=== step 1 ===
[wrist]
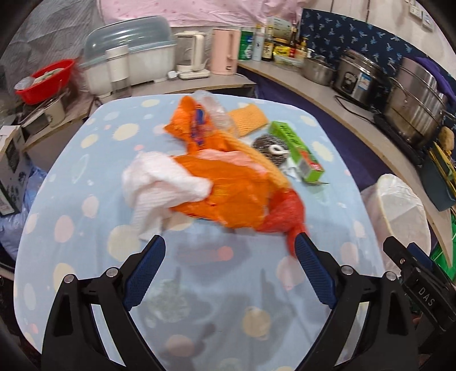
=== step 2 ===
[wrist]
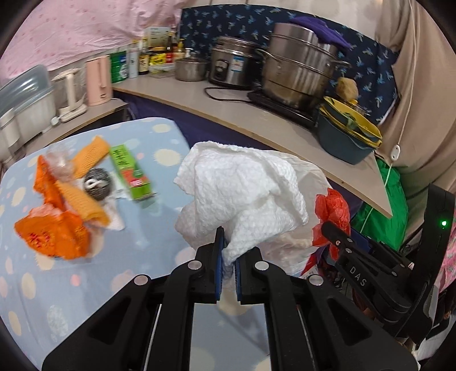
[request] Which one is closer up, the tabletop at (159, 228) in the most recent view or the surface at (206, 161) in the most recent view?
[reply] That's the surface at (206, 161) in the most recent view.
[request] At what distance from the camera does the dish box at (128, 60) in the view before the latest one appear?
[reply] 0.408 metres from the camera.
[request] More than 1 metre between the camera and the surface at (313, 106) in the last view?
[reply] No
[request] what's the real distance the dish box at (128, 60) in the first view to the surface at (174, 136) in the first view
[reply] Estimated: 0.412 metres.
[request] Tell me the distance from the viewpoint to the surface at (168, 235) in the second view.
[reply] 0.254 metres from the camera.
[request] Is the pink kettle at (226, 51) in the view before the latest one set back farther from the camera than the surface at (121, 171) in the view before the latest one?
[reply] Yes
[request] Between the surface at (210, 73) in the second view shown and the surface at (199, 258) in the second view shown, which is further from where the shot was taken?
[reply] The surface at (210, 73) in the second view shown sits farther back.
